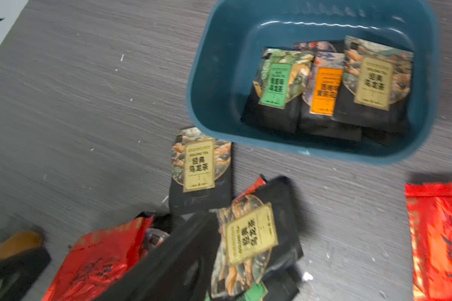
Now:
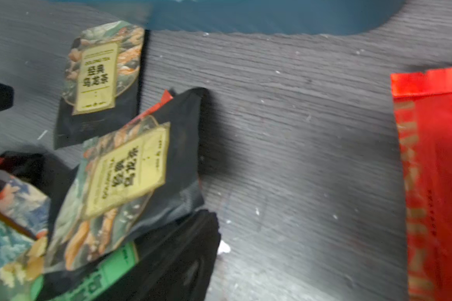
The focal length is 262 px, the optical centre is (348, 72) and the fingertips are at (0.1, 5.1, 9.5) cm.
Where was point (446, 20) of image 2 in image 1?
[433, 147]
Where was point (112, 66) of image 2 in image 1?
[210, 158]
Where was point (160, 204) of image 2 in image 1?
[280, 257]
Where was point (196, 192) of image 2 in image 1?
[299, 249]
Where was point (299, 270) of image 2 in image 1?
[355, 289]
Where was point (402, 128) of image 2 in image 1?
[410, 214]
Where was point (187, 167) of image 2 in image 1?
[291, 234]
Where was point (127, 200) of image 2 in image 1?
[256, 253]
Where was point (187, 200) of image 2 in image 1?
[295, 255]
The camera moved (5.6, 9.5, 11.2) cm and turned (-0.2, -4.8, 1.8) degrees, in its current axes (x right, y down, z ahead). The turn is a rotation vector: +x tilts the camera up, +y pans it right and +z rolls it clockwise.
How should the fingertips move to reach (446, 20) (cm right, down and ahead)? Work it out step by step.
Same point in image 1: (433, 147)
Lens distortion: small, but non-square pixels can throw off triangulation
Depth ≈ 14.8 cm
Right of the camera ≈ 5.5 cm
Down from the camera ≈ -2.7 cm
Offset = (right, down, depth) - fingertips = (5.5, -2.7, 14.8) - (0.1, 5.1, 9.5) = (5.4, -7.8, 5.3) cm
If I closed now, would that point be between the fingertips? no
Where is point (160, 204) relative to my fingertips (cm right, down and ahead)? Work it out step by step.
Same point in image 1: (280, 257)
Lens distortion: small
With the camera's turn undone = (280, 257) rotated by (0.2, 4.8, -1.8) degrees = (309, 254)
Shift in x = 309 - 160 = 149 px
Pixels from centre = 309 - 348 = -39 px
Depth = (focal length × move right - pixels from centre × move ahead) / shift = (262 × 5.6 - (-39) × 11.2) / 149 = (1467.2 - (-436.8)) / 149 = 1904 / 149 = 12.8 cm
Right of the camera ≈ -9.2 cm
Down from the camera ≈ 6.0 cm
Offset = (right, down, depth) - fingertips = (-9.2, 6.0, 12.8) - (0.1, 5.1, 9.5) = (-9.3, 0.9, 3.3) cm
If I closed now, would that point be between the fingertips? no
